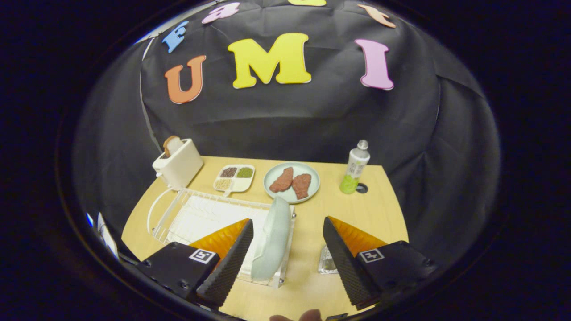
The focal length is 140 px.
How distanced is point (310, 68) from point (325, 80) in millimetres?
91

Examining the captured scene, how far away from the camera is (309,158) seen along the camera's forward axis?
77.9cm

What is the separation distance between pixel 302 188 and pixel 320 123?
14.31 inches

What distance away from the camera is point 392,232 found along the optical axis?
0.321m

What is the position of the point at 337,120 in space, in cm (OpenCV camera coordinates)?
(22.3, -23.4, 62.5)

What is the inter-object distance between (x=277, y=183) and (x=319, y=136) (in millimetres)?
346

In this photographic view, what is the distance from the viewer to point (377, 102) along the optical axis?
1.718 ft

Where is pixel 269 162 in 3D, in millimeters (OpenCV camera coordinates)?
(-95, -5, 663)

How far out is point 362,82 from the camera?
0.474m

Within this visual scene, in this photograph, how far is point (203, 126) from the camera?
0.689 m

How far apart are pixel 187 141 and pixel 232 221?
49.0cm

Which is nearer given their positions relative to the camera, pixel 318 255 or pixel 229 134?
pixel 318 255

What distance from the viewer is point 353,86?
499 mm

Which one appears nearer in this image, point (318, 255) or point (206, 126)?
point (318, 255)

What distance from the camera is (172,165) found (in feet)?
1.400

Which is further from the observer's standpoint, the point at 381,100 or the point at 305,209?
the point at 381,100

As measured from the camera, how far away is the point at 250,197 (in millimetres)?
487

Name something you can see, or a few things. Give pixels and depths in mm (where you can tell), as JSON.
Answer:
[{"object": "bottle", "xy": [354, 167], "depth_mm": 409}, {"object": "white toaster", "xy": [178, 163], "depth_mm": 462}, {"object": "white wire dish rack", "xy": [196, 214]}, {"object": "divided snack tray", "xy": [235, 178], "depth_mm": 557}, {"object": "small mesh basket", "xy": [328, 262]}, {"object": "pale green plate", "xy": [272, 238]}]
